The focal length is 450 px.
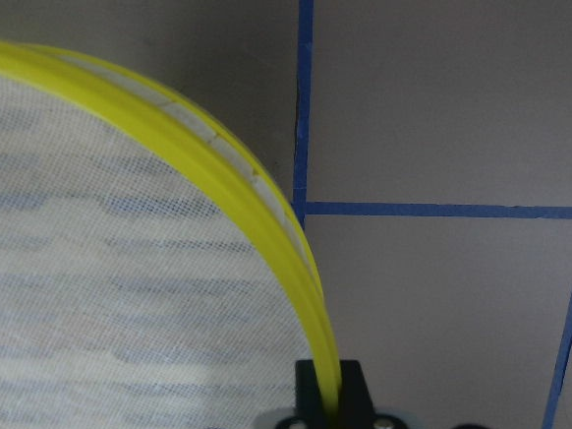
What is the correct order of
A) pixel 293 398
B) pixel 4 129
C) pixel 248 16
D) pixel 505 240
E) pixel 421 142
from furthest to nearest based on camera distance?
pixel 505 240 > pixel 421 142 > pixel 248 16 > pixel 293 398 > pixel 4 129

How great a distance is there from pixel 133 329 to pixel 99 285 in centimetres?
1.9

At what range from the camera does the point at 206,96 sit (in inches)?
12.78

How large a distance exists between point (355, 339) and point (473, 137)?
0.187m

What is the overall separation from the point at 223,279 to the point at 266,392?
45mm

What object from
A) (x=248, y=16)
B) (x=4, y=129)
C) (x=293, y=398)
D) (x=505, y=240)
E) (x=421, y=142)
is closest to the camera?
(x=4, y=129)

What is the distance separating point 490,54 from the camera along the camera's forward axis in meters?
0.322

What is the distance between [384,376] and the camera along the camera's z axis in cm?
38.9

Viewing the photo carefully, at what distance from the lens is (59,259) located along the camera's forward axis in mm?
152

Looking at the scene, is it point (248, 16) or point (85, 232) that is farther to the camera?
point (248, 16)

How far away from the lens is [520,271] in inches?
14.42

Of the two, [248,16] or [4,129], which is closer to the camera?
[4,129]

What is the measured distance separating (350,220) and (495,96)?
5.51 inches

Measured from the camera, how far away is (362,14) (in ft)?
1.028

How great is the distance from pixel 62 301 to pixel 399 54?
0.881 feet

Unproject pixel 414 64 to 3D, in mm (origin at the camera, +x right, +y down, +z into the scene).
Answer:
(92, -107, 323)

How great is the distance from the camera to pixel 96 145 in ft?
0.459

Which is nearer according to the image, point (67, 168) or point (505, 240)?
point (67, 168)

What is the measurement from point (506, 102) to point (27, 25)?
34.1cm

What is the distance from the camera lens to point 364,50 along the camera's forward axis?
1.048 feet

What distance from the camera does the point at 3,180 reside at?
0.474 ft

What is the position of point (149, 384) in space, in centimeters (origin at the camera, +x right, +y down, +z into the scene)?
(-4.9, 6.1, 16.4)

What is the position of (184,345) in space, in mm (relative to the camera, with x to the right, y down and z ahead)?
(-36, 46, 160)
